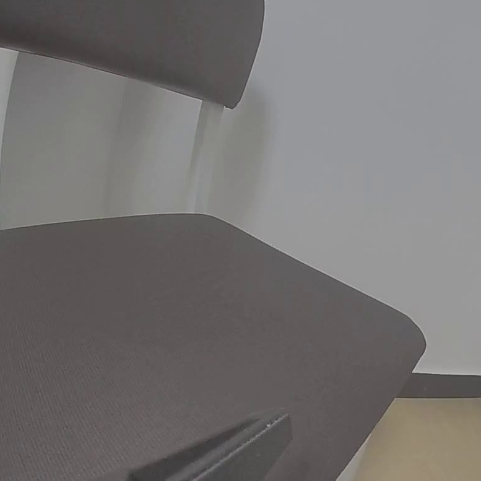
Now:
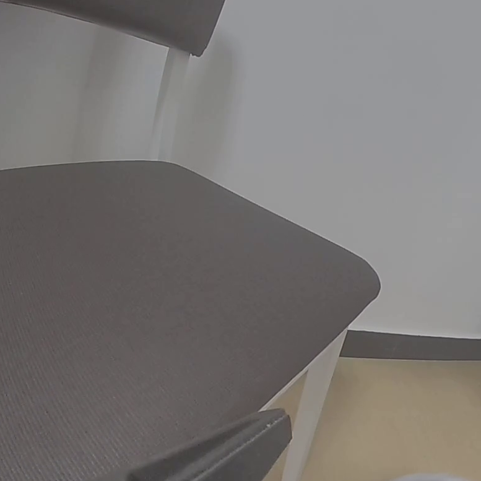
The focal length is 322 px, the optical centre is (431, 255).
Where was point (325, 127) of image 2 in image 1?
[357, 175]
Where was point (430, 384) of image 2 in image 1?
[462, 423]
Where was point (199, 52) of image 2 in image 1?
[232, 105]
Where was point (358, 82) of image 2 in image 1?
[388, 130]
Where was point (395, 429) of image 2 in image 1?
[429, 470]
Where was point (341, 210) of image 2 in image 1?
[373, 254]
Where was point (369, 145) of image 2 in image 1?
[401, 190]
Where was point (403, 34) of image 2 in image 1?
[430, 81]
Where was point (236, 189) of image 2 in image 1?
[270, 236]
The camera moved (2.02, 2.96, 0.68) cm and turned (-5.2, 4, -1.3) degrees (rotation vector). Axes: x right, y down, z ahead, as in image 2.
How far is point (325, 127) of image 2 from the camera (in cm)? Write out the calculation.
Same point in image 1: (357, 175)
Lens distortion: too large to triangulate
Estimated depth ≈ 57.0 cm
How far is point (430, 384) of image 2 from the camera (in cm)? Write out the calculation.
Same point in image 1: (462, 423)
Lens distortion: too large to triangulate
Estimated depth ≈ 87.0 cm
